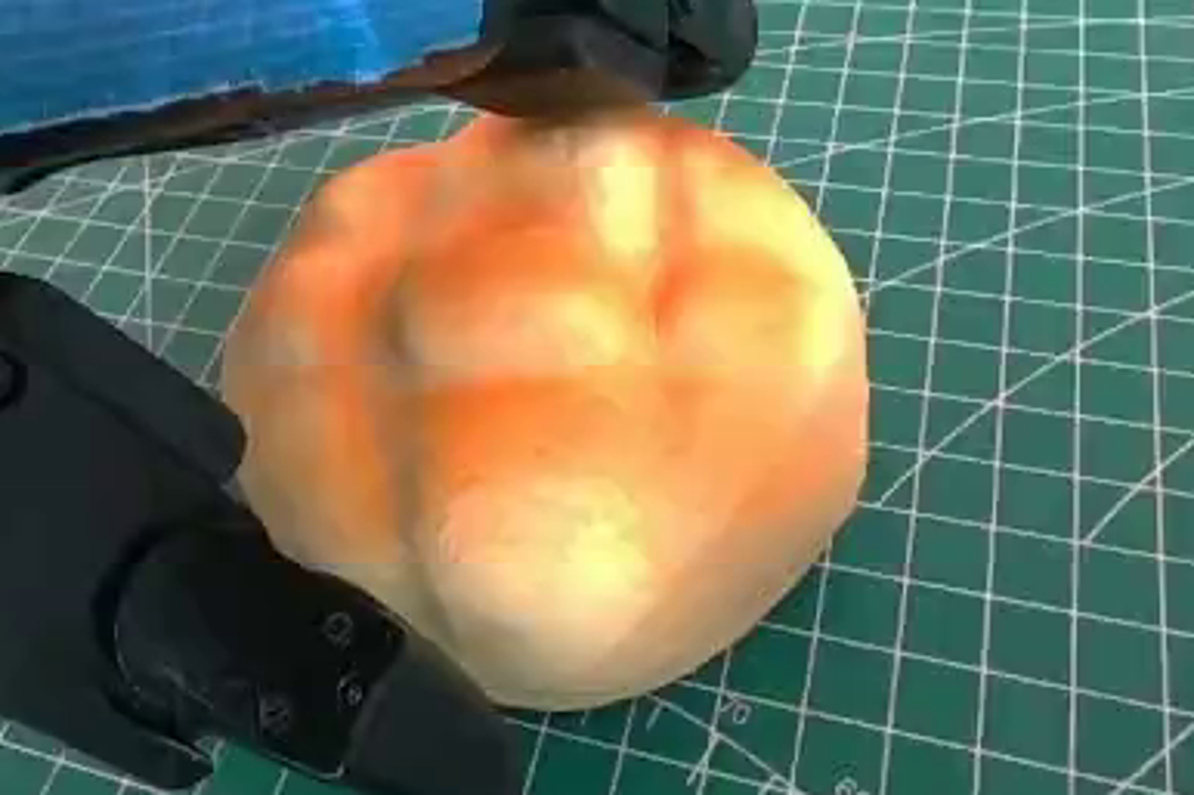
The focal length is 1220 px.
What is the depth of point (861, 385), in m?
0.132
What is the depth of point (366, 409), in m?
0.128
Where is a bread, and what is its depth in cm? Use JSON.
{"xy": [552, 397], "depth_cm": 12.1}
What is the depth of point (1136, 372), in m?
0.162
